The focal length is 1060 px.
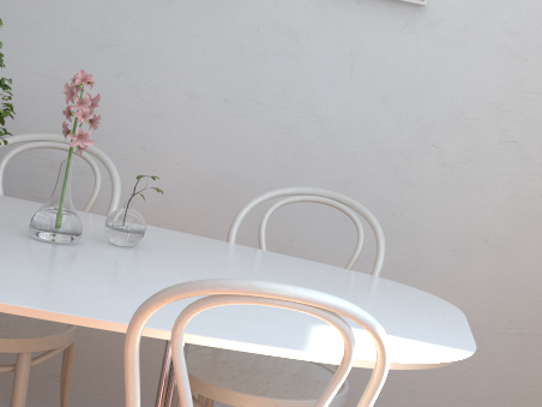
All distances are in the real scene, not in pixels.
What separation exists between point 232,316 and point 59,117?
140cm

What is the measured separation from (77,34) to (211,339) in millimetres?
1574

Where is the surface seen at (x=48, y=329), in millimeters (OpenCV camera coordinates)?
(-506, 290, 2509)

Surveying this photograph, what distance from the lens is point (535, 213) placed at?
2.98 m

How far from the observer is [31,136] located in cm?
279

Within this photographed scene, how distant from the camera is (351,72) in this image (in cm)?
298

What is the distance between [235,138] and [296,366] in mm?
770

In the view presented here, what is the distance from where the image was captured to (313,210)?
304cm

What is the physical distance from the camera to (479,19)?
2931 millimetres

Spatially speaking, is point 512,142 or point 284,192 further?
point 512,142

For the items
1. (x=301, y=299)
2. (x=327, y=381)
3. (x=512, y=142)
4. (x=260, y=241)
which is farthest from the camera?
(x=512, y=142)

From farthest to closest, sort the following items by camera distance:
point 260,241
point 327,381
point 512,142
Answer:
point 512,142, point 260,241, point 327,381

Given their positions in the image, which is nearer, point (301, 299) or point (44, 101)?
point (301, 299)

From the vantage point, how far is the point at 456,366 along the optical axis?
305 cm

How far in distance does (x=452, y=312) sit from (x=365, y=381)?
93cm

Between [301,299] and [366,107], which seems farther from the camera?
[366,107]

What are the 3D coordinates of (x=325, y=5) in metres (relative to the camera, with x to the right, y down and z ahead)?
(0.15, -0.55, 2.97)

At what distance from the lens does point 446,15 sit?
9.64 ft

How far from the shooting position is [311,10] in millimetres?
2975

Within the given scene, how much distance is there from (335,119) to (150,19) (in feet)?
1.91

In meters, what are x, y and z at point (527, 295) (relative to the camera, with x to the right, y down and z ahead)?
(0.74, 0.27, 3.01)

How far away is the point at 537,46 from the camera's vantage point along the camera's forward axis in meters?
2.92

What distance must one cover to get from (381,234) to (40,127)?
3.54ft
